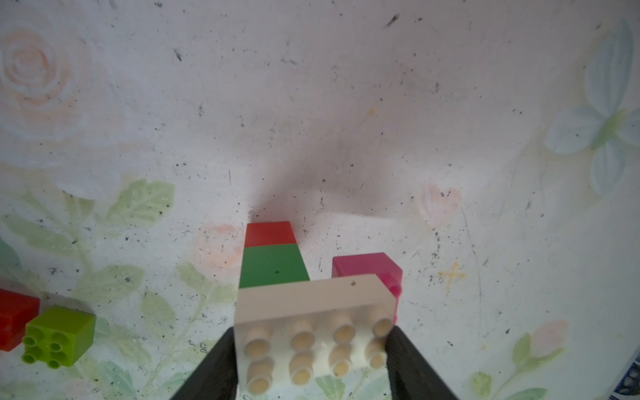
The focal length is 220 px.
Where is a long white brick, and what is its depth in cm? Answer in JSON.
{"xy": [312, 300], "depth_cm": 8.8}
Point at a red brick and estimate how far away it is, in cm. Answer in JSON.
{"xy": [271, 234], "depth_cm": 15.5}
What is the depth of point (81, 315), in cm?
18.1
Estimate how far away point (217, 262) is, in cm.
17.9
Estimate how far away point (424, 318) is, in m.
0.211
